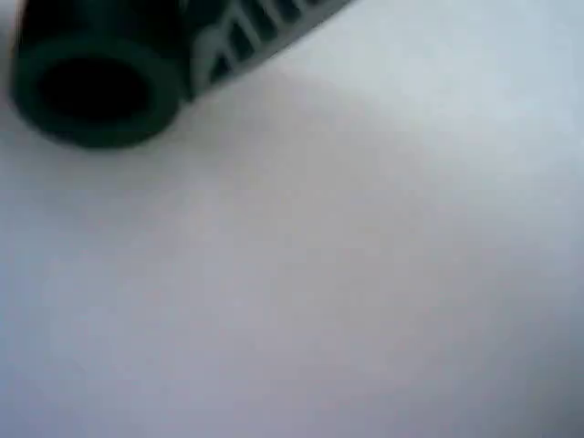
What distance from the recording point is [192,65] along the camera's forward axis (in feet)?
0.26

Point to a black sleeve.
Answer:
[92, 87]
